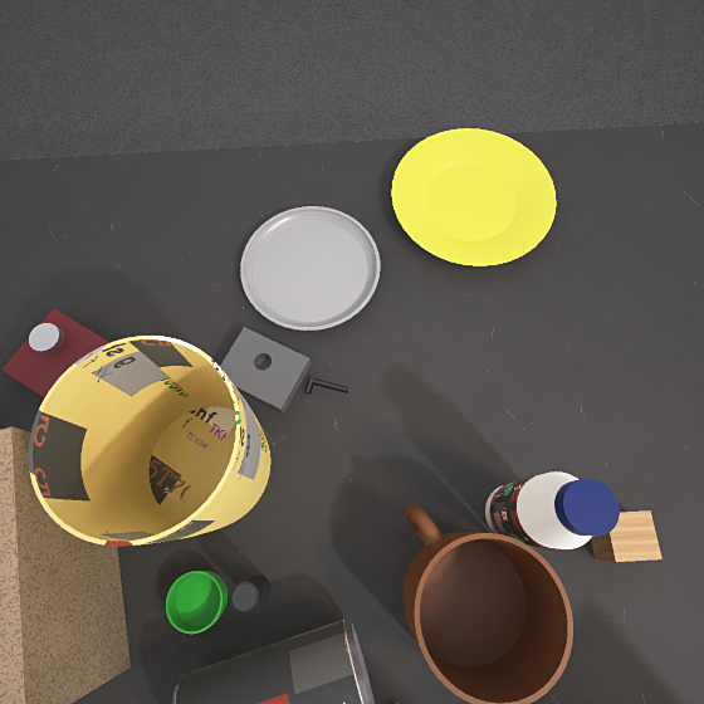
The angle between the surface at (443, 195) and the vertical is 90 deg.
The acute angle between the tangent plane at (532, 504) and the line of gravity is 20 deg.
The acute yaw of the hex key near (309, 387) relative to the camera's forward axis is 74 deg.
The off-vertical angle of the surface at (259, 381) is 90 deg.
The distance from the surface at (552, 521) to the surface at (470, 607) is 13.2 centimeters.
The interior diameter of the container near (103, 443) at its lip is 11.2 centimeters.
